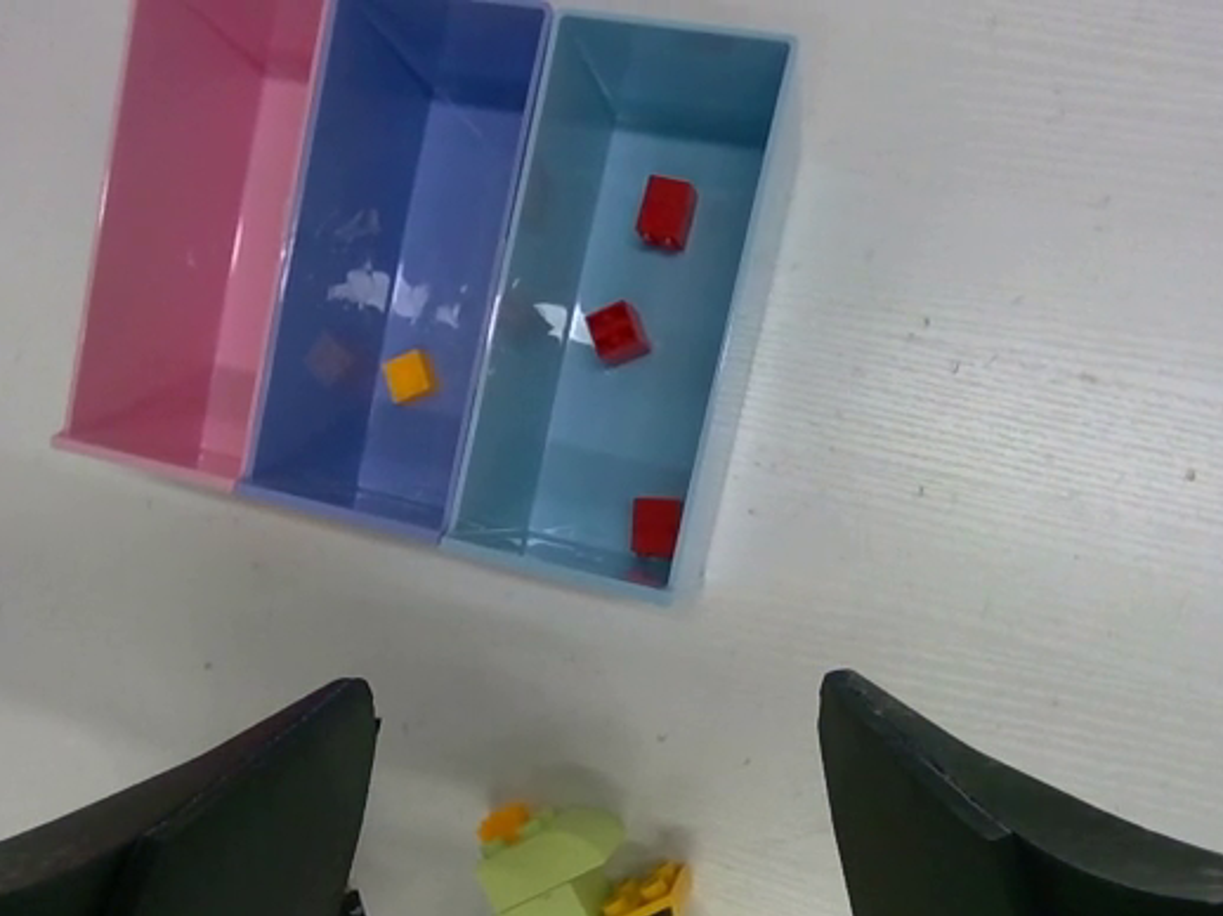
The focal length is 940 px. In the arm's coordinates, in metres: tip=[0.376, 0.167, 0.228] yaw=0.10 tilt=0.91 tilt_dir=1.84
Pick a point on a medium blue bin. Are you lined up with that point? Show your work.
Medium blue bin: pixel (426, 81)
Where the gripper would land if it went straight down: (734, 632)
Error right in the image: about -0.109 m
Error up in the image: about 0.209 m
Image right, in the arm's axes = (cos(yaw), sin(yaw)) = (cos(0.10), sin(0.10)) = (0.995, 0.100)
Image up, in the arm's axes = (-sin(yaw), cos(yaw)) = (-0.100, 0.995)
Move = error right * image right + error up * image up = -0.109 * (0.995, 0.100) + 0.209 * (-0.100, 0.995) = (-0.129, 0.197) m
New position = tip + move = (0.376, 0.167) + (-0.129, 0.197) = (0.247, 0.364) m
Distance to move = sqrt((-0.129)^2 + 0.197^2) = 0.235 m
Lined up (within 0.02 m)? 0.235 >= 0.02, so no
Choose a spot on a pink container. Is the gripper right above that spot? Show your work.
Pink container: pixel (216, 93)
Where the gripper would land if it went straight down: (734, 632)
Error right in the image: about -0.187 m
Error up in the image: about 0.207 m
Image right, in the arm's axes = (cos(yaw), sin(yaw)) = (cos(0.10), sin(0.10)) = (0.995, 0.100)
Image up, in the arm's axes = (-sin(yaw), cos(yaw)) = (-0.100, 0.995)
Move = error right * image right + error up * image up = -0.187 * (0.995, 0.100) + 0.207 * (-0.100, 0.995) = (-0.207, 0.187) m
New position = tip + move = (0.376, 0.167) + (-0.207, 0.187) = (0.169, 0.354) m
Distance to move = sqrt((-0.207)^2 + 0.187^2) = 0.279 m
Lined up (within 0.02 m)? 0.279 >= 0.02, so no
